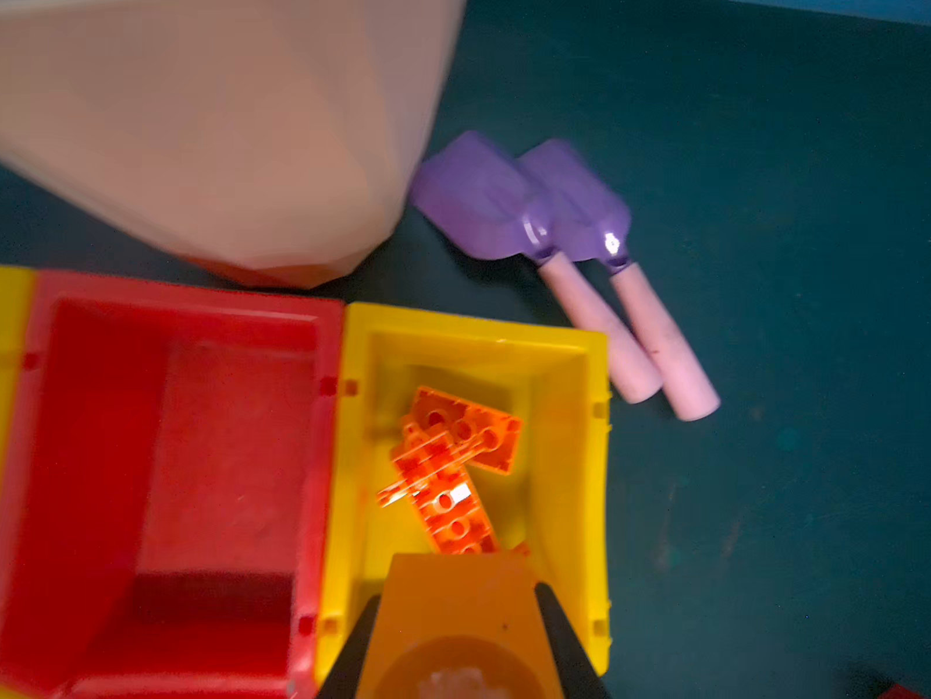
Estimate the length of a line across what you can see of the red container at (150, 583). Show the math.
Real size ≈ 11.9 cm
Opposite edges: (4, 479), (326, 513)
Size in pixels = √((326 - 4)² + (513 - 479)²) = 324 px
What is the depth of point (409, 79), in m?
0.115
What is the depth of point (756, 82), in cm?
30.7
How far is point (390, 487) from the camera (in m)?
0.204
